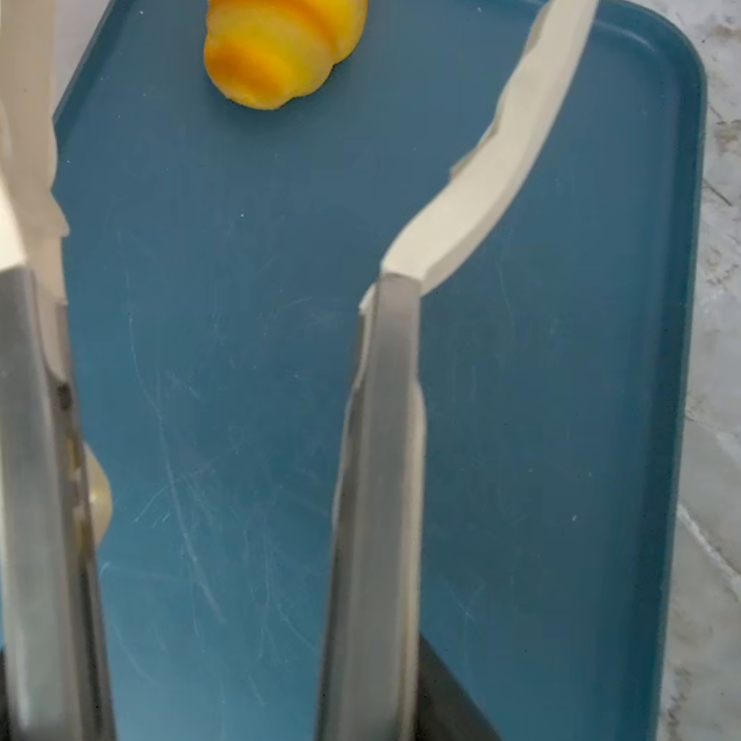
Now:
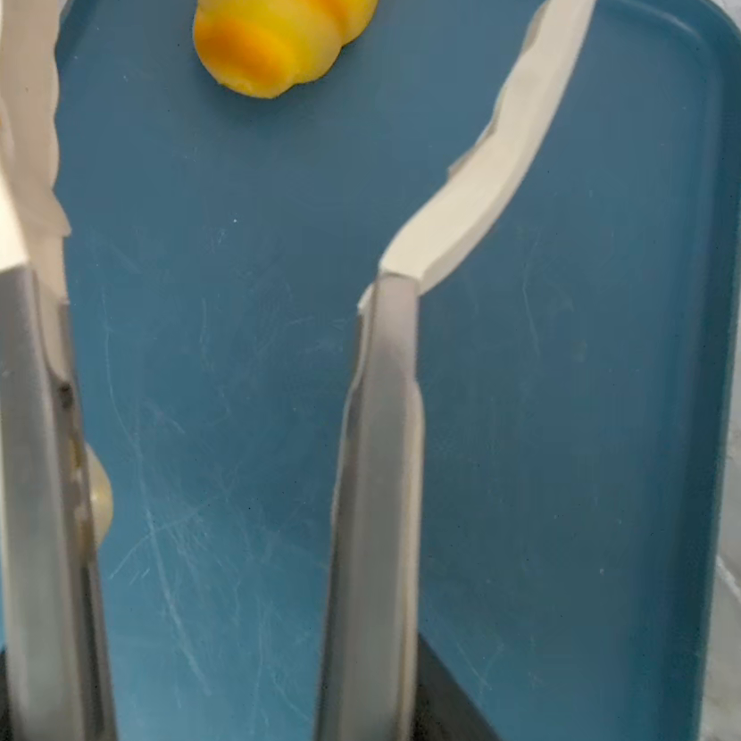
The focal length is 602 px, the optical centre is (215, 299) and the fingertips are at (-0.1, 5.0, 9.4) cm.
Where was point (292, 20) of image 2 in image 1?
[289, 43]
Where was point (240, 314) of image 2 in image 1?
[247, 295]
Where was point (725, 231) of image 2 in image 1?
[682, 222]
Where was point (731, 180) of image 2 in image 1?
[687, 176]
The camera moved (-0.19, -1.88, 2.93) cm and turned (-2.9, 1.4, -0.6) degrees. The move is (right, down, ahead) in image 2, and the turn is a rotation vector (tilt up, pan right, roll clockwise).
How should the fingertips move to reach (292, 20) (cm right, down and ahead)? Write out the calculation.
Same point in image 1: (289, 43)
Lens distortion: small, but non-square pixels can throw off triangulation
Depth ≈ 20.9 cm
Right of the camera ≈ 2.7 cm
Down from the camera ≈ -9.1 cm
Offset = (right, down, depth) - fingertips = (2.7, -9.1, 20.9) - (-0.1, 5.0, 9.4) = (2.8, -14.1, 11.5) cm
Between the fingers? no
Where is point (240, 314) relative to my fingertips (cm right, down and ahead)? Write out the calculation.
Same point in image 1: (247, 295)
Lens distortion: small
Corrected for the turn = (247, 295) rotated by (2.9, -1.4, 0.6) degrees = (233, 265)
Parallax in y = 265 - 314 = -49 px
Pixels from centre = 265 - 299 = -34 px
Depth = (focal length · move down - pixels from centre · move ahead) / parallax = (602 · (-1.88) - (-34) · 2.93) / (-49) = (-1131.76 - (-99.62)) / (-49) = -1032.14 / (-49) = 21.1 cm
Right of the camera = (x - centre x) · depth / focal length = (240 - 215) · 21.1 / 602 = 0.9 cm
Down from the camera = (y - centre y) · depth / focal length = (314 - 299) · 21.1 / 602 = 0.5 cm
Offset = (right, down, depth) - fingertips = (0.9, 0.5, 21.1) - (-0.1, 5.0, 9.4) = (1.0, -4.5, 11.7) cm
Between the fingers? no
